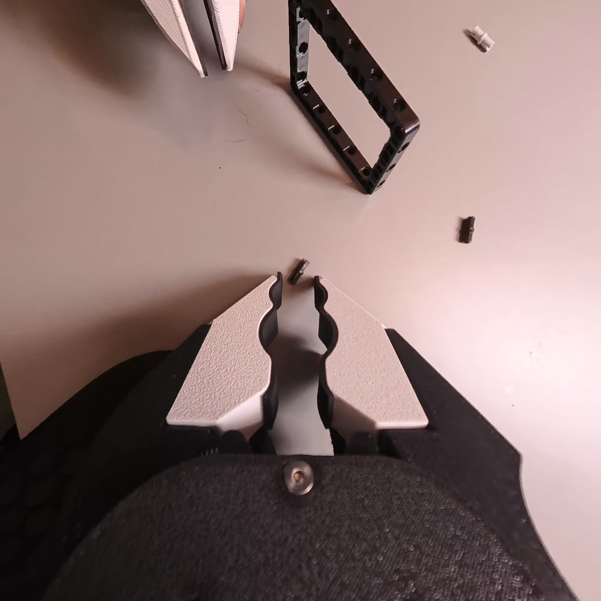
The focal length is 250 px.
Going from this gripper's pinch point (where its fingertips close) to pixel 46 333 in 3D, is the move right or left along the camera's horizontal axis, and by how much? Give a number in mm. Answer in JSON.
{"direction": "left", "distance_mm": 154}

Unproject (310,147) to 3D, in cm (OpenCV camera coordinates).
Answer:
(0.7, -9.8, 16.2)

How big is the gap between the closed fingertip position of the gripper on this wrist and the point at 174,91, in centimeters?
14.6

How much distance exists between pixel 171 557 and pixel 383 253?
6.13 inches

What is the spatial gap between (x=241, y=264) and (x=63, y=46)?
18.4cm

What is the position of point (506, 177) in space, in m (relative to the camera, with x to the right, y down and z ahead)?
(0.132, -0.079, 0.162)

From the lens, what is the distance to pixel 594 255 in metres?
0.160

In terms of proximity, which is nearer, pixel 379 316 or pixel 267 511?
pixel 267 511

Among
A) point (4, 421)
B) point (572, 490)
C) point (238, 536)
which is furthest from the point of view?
point (4, 421)

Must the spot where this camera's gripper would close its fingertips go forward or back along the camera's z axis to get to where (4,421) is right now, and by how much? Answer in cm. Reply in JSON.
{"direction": "forward", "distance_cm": 2.1}

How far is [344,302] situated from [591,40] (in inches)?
10.02

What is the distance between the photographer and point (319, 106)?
6.19 inches

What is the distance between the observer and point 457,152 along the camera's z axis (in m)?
0.163

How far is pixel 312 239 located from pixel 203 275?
0.235 ft

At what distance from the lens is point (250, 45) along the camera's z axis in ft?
0.541

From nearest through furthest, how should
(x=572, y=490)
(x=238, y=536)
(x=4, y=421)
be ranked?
(x=238, y=536)
(x=572, y=490)
(x=4, y=421)

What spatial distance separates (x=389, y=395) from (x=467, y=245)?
136mm

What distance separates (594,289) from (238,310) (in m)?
0.218

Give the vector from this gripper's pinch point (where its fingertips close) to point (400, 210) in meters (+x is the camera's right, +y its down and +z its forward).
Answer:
(0.063, -0.043, 0.008)

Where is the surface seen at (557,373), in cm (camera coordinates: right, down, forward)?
(15.8, 4.5, 15.5)

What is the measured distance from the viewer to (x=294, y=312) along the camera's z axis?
0.156 m

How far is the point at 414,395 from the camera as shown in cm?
7.0

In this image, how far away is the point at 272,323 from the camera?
105 millimetres

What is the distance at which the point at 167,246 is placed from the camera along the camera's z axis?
157 mm

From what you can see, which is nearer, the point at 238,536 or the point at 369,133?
the point at 238,536

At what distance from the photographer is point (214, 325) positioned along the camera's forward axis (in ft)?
0.311

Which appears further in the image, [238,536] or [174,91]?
[174,91]
